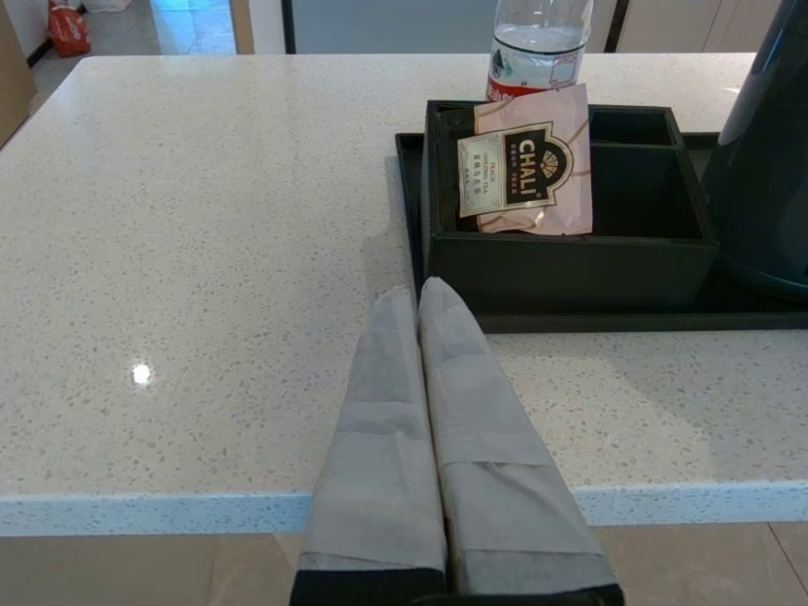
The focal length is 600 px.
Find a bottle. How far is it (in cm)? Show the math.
Location: (541, 26)
Edges: (492, 50), (584, 50)
Apparent size = 584 - 492 = 92 px
Real size ≈ 6.1 cm
Distance = focal length × real size / apparent size = 600 × 6.1 / 92 = 39.8 cm
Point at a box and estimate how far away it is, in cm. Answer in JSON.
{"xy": [636, 266], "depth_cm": 34.5}
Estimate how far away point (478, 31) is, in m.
1.746
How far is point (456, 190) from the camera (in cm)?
37.7
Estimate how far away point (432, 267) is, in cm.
35.2
